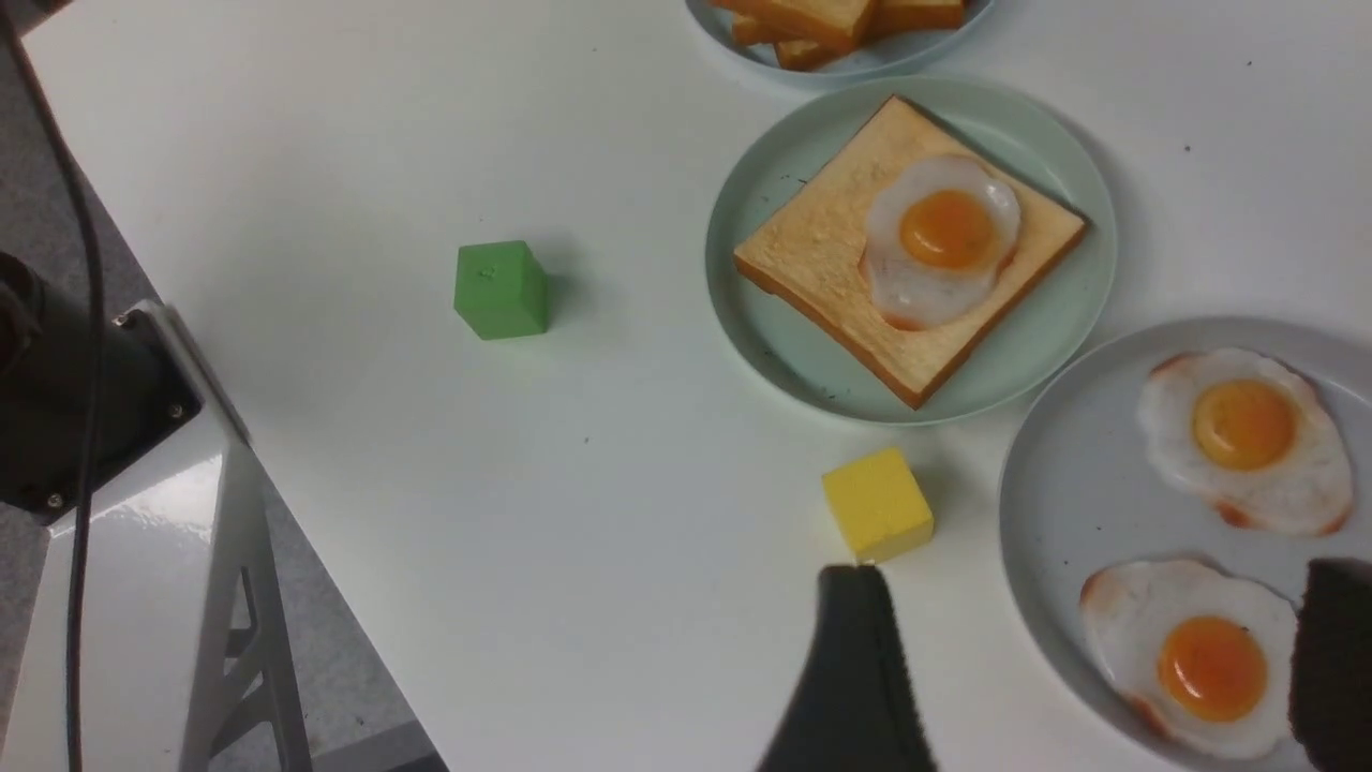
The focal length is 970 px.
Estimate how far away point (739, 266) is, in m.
0.478
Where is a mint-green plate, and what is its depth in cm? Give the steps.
Location: (993, 119)
Edges: (708, 280), (1114, 222)
Size in pixels = √((1114 − 708)² + (280 − 222)²) = 410 px
True size ≈ 18.8 cm
Distance from the camera = focal length × true size ÷ size in pixels = 970 × 18.8 ÷ 410 = 44.5 cm
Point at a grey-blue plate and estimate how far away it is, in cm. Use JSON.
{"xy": [1093, 516], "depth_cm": 40.6}
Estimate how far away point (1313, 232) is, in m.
0.438
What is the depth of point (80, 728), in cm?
45.6
